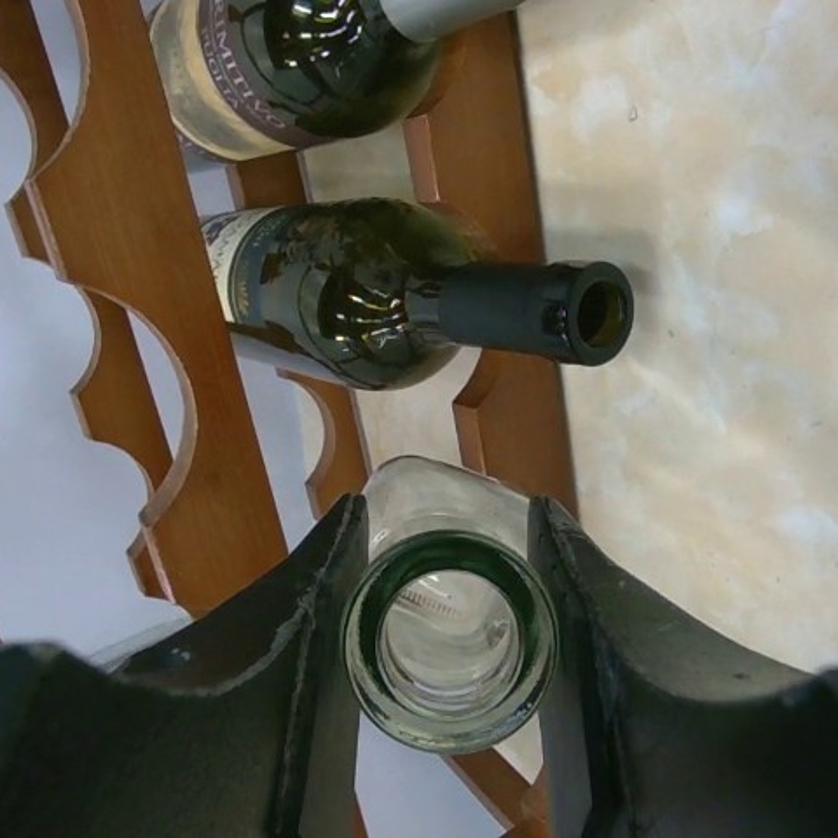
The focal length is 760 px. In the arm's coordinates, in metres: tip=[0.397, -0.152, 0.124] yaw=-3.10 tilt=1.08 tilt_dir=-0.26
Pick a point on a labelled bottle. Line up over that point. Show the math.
Labelled bottle: pixel (290, 74)
Spot straight below the gripper: (812, 380)
Gap right in the picture ~ -0.167 m
Gap up in the picture ~ 0.053 m
Picture right, in the arm's axes = (cos(yaw), sin(yaw)) = (cos(-3.10), sin(-3.10)) = (-0.999, -0.042)
Picture up, in the arm's axes = (-sin(yaw), cos(yaw)) = (0.042, -0.999)
Move = gap right * picture right + gap up * picture up = -0.167 * (-0.999, -0.042) + 0.053 * (0.042, -0.999) = (0.169, -0.046) m
Target = tip + move = (0.397, -0.152) + (0.169, -0.046) = (0.566, -0.198) m
Length of the move = sqrt(0.169**2 + (-0.046)**2) = 0.175 m
Already lined up (within 0.02 m)? 0.175 >= 0.02, so no
